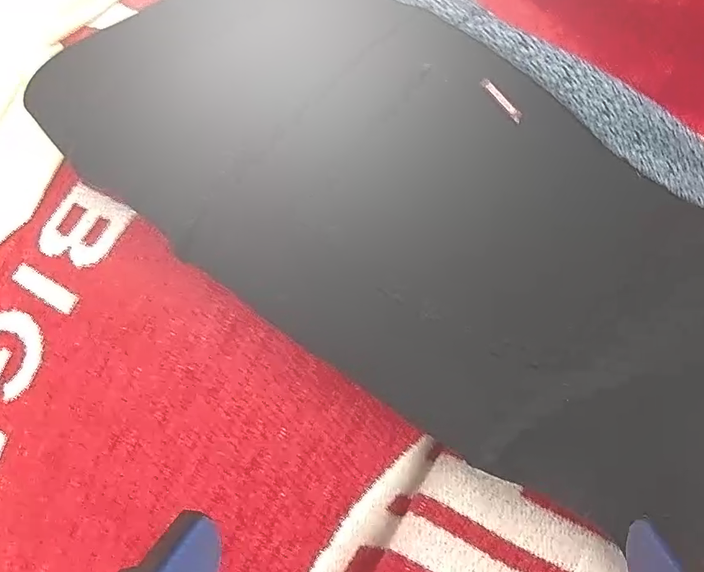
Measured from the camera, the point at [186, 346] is 17.0 cm away.
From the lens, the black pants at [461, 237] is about 18.0 cm away.
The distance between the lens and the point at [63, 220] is 17.7 cm.
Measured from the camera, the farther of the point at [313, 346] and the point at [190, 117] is the point at [190, 117].
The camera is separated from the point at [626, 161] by 20.4 cm.
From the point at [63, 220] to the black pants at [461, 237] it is 15.4 cm.
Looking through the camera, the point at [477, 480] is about 17.0 cm away.
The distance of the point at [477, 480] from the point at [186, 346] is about 11.5 cm.
